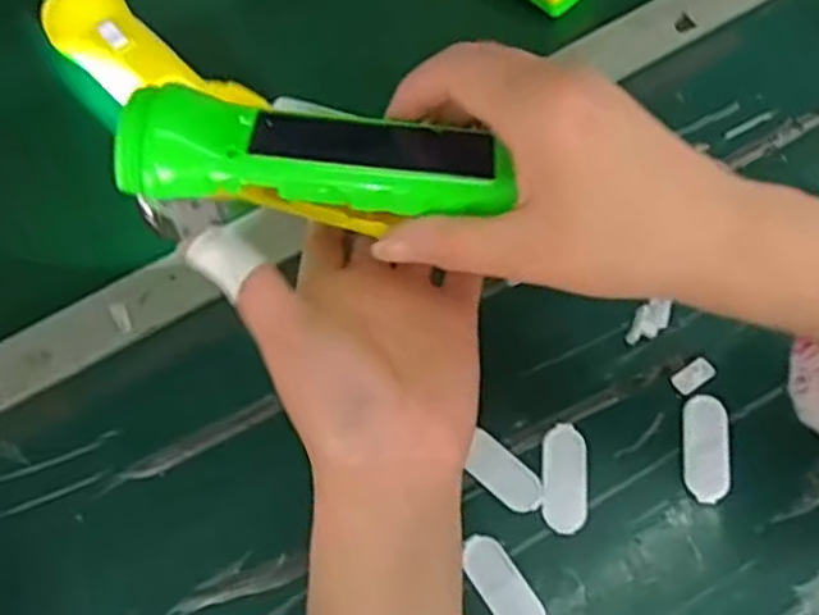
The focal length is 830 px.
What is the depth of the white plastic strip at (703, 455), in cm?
39.3
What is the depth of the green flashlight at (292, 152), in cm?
31.9
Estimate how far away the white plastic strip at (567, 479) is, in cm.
39.2
